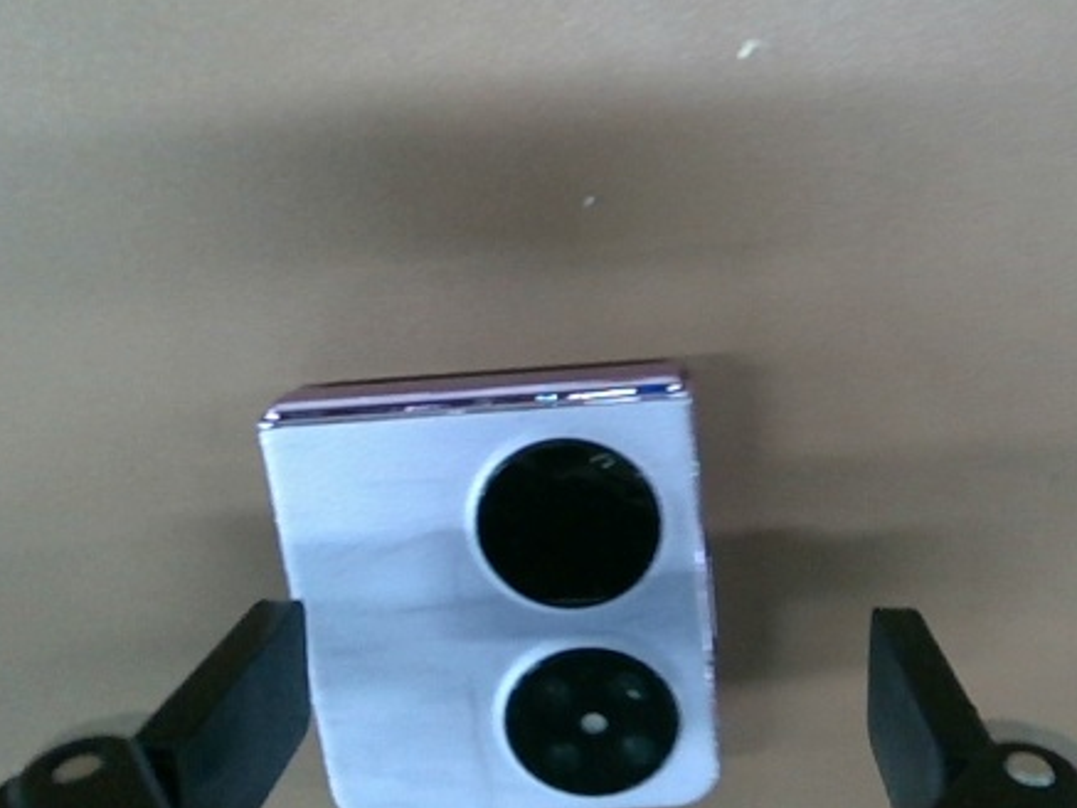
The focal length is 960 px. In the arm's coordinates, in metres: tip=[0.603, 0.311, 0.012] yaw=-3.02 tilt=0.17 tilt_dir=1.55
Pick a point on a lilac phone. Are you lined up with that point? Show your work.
Lilac phone: pixel (491, 617)
Going straight down, the gripper lands at: (591, 627)
Error right in the picture ≈ -0.017 m
Error up in the picture ≈ 0.002 m
Picture right, in the arm's axes = (cos(yaw), sin(yaw)) = (cos(-3.02), sin(-3.02)) = (-0.993, -0.121)
Picture up, in the arm's axes = (-sin(yaw), cos(yaw)) = (0.121, -0.993)
Move = error right · picture right + error up · picture up = -0.017 · (-0.993, -0.121) + 0.002 · (0.121, -0.993) = (0.017, 0.000) m
Target = tip + move = (0.603, 0.311) + (0.017, 0.000) = (0.620, 0.311) m
Length of the move = √(0.017² + 0.000²) = 0.017 m
Lined up (within 0.02 m)? 0.017 < 0.02, so yes
